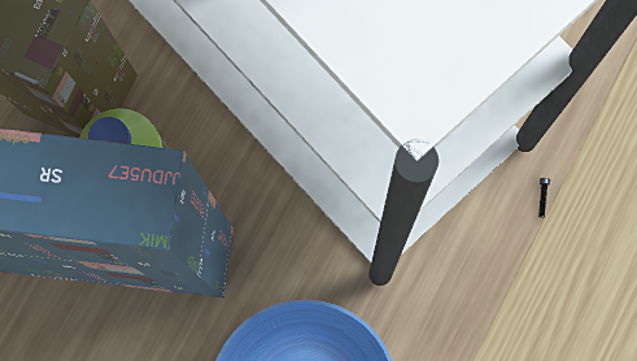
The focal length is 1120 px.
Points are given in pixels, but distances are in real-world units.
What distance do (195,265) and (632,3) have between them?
1.110 ft

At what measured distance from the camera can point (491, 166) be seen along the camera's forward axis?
3.156ft

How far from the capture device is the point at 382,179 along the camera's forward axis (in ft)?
2.393

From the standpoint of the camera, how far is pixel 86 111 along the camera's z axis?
0.903 metres

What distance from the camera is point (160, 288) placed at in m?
0.940

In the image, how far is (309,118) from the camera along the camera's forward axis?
2.421 ft

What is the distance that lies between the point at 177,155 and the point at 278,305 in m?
0.265

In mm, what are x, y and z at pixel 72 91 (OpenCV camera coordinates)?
(-185, -67, 853)

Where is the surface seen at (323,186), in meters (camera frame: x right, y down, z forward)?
(0.005, 0.005, 0.962)

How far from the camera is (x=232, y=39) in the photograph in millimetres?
749

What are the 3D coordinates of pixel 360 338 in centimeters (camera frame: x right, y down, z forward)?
(3.4, 13.0, 91.6)

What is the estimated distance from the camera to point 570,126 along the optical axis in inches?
38.57

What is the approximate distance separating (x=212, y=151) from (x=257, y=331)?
6.60 inches

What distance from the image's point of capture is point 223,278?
937 millimetres

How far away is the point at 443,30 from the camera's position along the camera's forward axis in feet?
1.672
